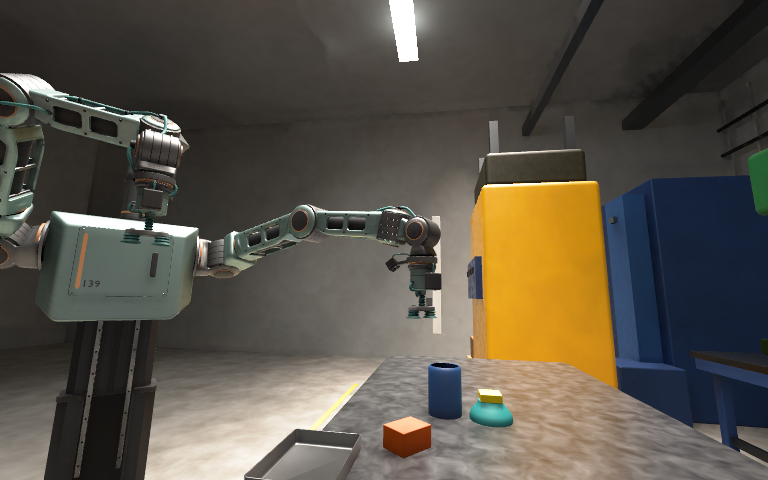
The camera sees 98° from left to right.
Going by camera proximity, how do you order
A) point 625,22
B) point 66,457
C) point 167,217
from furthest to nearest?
point 167,217, point 625,22, point 66,457

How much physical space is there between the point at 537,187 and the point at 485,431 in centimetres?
257.1

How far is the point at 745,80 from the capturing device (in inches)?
233.19

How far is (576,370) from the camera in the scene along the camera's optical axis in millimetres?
1657

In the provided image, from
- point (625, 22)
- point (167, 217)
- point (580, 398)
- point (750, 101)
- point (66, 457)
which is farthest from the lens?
point (167, 217)

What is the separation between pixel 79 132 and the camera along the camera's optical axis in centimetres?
68.0

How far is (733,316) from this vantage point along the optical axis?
346.2 cm

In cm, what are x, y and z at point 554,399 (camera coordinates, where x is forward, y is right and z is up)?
(116.7, 59.7, -55.9)

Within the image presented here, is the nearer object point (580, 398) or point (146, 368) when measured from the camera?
point (146, 368)

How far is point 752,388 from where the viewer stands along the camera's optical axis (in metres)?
3.333

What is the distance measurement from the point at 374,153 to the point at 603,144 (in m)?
4.654

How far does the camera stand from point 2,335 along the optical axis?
22.294 ft

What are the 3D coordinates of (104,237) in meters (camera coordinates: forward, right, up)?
(0.856, -0.718, 0.006)

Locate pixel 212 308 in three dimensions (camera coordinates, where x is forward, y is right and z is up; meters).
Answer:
(7.430, -3.824, -1.527)

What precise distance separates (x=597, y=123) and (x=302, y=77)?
5.910 metres

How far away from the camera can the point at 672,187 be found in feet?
12.356

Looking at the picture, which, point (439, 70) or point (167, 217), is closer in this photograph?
point (439, 70)

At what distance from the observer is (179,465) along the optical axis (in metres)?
2.360

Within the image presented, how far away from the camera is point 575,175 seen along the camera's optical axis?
304.2cm

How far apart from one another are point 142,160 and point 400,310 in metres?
6.358

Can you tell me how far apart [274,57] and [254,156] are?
8.919 ft

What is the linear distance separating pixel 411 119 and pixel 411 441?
24.256ft

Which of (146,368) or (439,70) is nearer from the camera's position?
(146,368)
